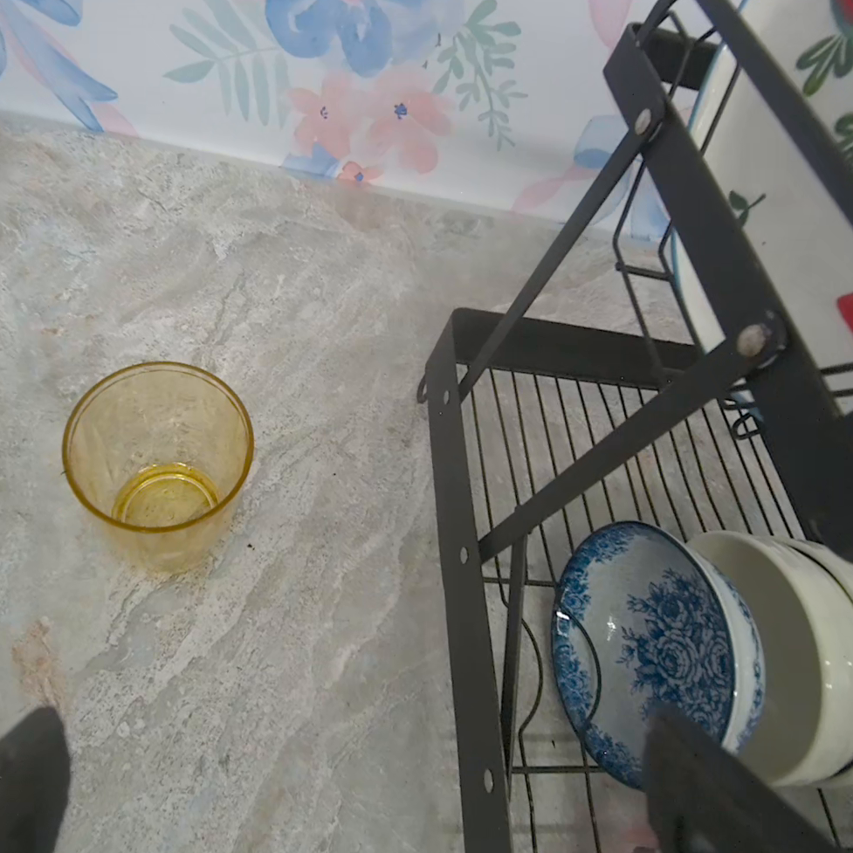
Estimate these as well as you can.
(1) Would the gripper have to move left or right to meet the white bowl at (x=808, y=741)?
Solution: right
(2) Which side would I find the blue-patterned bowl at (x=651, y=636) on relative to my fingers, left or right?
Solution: right
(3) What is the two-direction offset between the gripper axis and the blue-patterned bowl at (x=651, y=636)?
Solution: 16.9 cm right; 17.0 cm down
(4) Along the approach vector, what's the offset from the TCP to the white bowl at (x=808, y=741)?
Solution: around 10.3 cm
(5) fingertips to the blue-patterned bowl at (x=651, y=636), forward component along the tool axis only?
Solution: around 17.6 cm
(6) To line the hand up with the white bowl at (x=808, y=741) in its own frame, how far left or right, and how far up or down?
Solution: 20.0 cm right; 15.1 cm down
